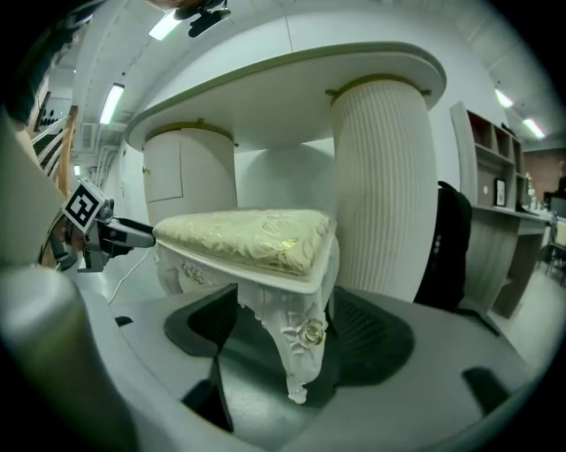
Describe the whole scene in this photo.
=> A small white stool or bench with a shiny cream patterned cushion and ornate carved legs is held up close to the camera, with the gripper's dark pads on either side of a leg. Behind it is a pale counter or table with a rounded top on thick columns, with a black bag or backpack beside it. Shelving stands to the right, and bright ceiling lights hang over the room.
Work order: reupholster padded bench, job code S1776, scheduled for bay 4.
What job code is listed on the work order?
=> S1776
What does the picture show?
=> It shows a wide-angle view of a gripper at an ornate white stool or bench with a cream cushion, in a room with a large pale column-supported counter or table.
I'd like the distance from the camera to the point at (403,184). Answer in cm. Leave out the unit.
=> 19.8
From this vantage point, how far off is the ribbed column located at (379,177), in cm? Leave out the unit.
=> 22.2
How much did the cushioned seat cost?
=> The photo can't tell that.
